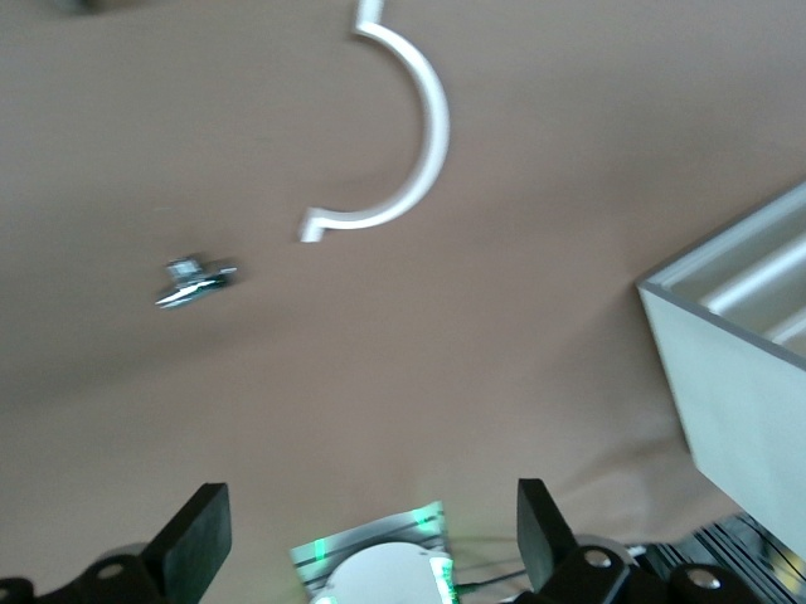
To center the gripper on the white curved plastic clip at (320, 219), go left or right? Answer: left
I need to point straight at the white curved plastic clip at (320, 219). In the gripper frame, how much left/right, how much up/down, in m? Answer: 0.06 m to the left, 0.11 m up
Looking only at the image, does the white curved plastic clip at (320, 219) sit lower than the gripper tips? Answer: no
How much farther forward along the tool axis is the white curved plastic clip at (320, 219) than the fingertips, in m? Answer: 0.27 m
